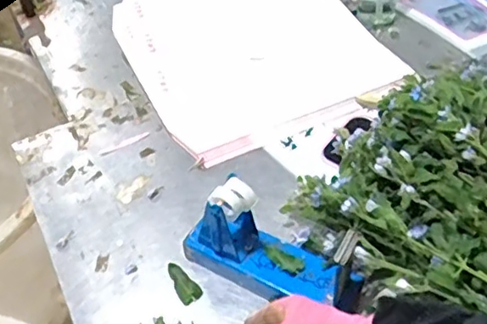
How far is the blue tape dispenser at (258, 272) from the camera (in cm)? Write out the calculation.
Edge pixels: (209, 195), (354, 311)
Physical size ≈ 20.3 cm
Apparent size = √((354 − 209)² + (311 − 195)²) = 186 px
Focal length ≈ 560 px
Distance from the camera = focal length × physical size / apparent size = 560 × 20.3 / 186 = 61.1 cm
